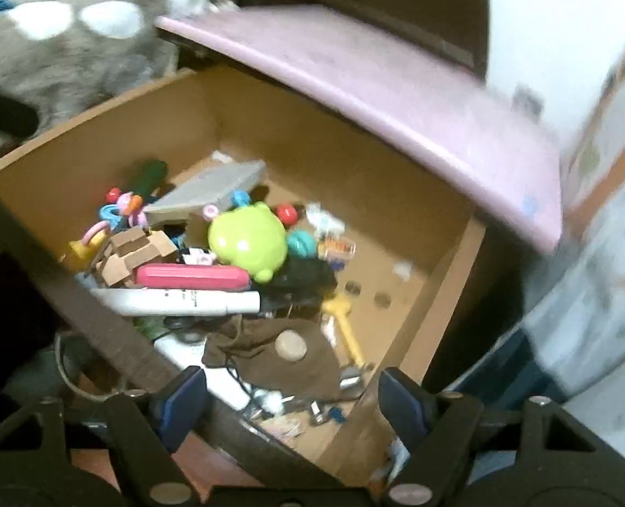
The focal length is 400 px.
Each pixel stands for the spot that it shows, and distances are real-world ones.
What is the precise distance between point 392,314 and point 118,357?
0.273 m

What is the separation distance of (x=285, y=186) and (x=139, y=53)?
10.41 inches

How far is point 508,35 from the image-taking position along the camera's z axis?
0.540m

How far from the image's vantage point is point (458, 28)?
0.555m

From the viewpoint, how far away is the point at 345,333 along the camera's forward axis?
0.332 meters

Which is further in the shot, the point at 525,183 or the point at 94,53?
the point at 94,53

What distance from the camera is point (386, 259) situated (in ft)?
1.363

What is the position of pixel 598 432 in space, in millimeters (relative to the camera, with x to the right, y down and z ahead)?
(229, 136, 237)

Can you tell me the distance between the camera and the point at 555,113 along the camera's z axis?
17.81 inches

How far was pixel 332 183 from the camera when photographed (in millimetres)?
413

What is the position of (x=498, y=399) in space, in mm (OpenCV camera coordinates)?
(208, 157, 392)

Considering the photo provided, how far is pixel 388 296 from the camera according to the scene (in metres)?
0.387

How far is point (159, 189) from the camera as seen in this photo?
0.417 meters

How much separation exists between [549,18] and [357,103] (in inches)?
18.55

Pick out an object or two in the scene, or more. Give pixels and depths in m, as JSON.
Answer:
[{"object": "brown pouch", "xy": [283, 361], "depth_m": 0.302}, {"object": "white marker", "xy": [186, 302], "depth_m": 0.278}]

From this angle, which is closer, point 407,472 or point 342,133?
point 407,472

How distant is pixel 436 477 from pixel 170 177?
45.1cm

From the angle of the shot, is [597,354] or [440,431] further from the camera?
[597,354]
